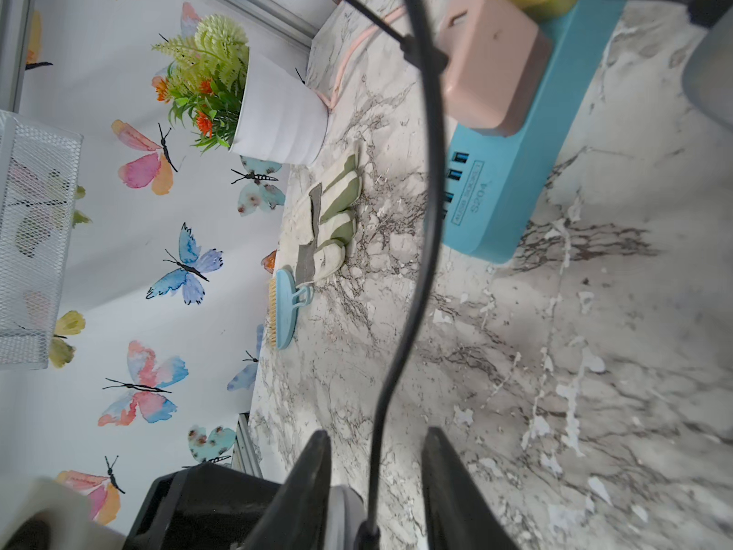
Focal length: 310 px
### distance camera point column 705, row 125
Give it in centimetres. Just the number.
11.5

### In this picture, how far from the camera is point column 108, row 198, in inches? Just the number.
20.1

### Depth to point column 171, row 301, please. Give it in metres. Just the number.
0.575

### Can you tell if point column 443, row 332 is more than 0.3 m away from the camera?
nope

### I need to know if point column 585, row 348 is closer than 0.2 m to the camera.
yep

